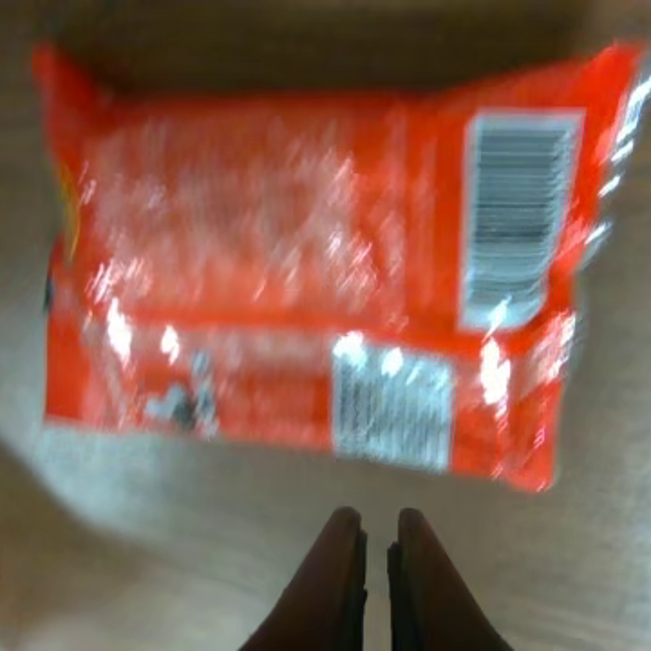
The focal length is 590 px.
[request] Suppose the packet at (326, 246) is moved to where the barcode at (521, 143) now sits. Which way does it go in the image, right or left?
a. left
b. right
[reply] b
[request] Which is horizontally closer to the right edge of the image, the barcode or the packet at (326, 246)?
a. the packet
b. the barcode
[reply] b
